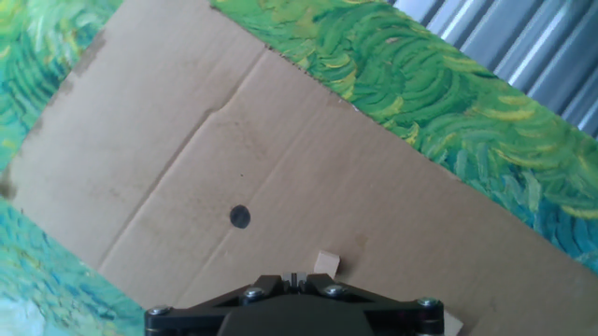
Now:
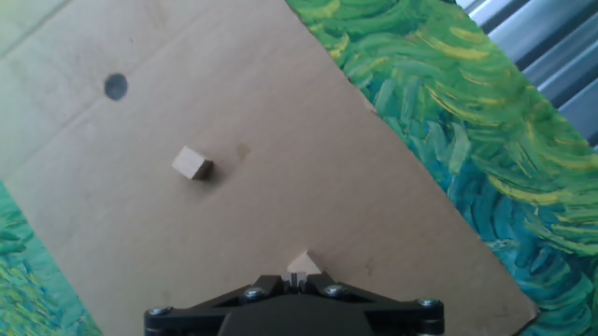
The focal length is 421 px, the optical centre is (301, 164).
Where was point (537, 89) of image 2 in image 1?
[579, 128]
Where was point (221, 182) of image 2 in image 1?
[352, 271]
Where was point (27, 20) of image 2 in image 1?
[144, 181]
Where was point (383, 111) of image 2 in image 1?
[464, 177]
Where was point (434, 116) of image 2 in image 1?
[506, 170]
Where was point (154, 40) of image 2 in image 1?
[260, 170]
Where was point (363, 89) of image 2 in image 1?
[442, 163]
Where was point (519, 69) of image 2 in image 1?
[560, 117]
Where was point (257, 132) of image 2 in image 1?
[368, 222]
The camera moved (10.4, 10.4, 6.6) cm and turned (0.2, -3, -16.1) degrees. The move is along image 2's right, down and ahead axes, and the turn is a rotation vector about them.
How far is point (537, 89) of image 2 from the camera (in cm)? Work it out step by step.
Match in image 1: (579, 128)
Lens distortion: small
With the camera's turn undone = (579, 128) rotated by (-0.2, 3, 16.1) degrees = (610, 213)
Disparity in y = 213 − 89 = 124 px
Pixels from centre = 213 − 164 = 49 px
Depth = (focal length × move down − pixels from centre × move ahead) / disparity = (421 × 10.4 − 49 × 6.6) / 124 = (4378.4 − 323.4) / 124 = 4055 / 124 = 32.7 cm
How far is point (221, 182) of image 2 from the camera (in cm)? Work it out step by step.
Match in image 1: (352, 271)
Lens distortion: small
With the camera's turn undone = (352, 271) rotated by (-0.2, 3, 16.1) degrees = (342, 286)
Disparity in x = 342 − 221 = 121 px
Pixels from centre = 342 − 301 = 41 px
Depth = (focal length × move right − pixels from centre × move ahead) / disparity = (421 × 10.4 − 41 × 6.6) / 121 = (4378.4 − 270.6) / 121 = 4107.8 / 121 = 33.9 cm
